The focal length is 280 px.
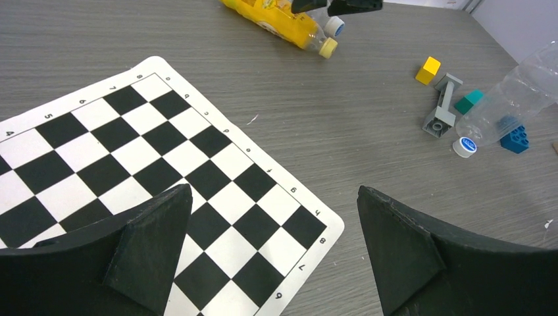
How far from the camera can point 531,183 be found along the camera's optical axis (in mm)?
444

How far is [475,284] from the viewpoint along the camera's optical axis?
6.2 cm

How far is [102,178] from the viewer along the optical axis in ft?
0.940

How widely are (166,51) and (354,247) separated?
363 mm

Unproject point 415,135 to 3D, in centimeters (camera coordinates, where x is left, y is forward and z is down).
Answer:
(-21.2, 43.9, -3.6)

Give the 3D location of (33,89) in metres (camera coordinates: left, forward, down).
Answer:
(0.282, 0.323, -0.080)

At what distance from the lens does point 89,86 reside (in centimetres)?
34.2

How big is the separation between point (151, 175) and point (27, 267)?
26.3 cm

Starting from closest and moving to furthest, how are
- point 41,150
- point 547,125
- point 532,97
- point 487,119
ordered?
1. point 41,150
2. point 532,97
3. point 487,119
4. point 547,125

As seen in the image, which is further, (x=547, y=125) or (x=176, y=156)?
(x=547, y=125)

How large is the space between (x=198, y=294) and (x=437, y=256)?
0.230 meters

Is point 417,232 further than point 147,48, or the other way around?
point 147,48

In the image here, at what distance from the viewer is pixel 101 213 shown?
268 mm

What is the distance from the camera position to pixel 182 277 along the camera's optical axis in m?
0.256

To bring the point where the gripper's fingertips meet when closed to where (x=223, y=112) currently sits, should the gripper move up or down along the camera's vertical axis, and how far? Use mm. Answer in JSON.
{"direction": "up", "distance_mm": 79}

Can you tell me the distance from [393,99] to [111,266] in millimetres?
477

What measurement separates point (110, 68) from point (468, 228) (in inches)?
20.06

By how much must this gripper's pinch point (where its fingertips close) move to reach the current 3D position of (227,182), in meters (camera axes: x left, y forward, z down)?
(0.054, 0.168, 0.008)

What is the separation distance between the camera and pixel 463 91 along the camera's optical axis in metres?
0.541

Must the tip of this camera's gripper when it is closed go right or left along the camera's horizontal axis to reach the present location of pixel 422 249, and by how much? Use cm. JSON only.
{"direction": "right", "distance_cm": 4.6}

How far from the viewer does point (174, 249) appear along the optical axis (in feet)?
0.413

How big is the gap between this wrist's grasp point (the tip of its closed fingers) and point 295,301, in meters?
0.169

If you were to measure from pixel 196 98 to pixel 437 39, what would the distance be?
0.562 meters

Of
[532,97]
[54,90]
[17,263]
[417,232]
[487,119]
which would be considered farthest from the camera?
[487,119]

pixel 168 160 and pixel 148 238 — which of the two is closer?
pixel 148 238

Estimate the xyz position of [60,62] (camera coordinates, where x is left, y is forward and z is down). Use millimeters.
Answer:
(274, 352, -120)

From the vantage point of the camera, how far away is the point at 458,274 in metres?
0.068
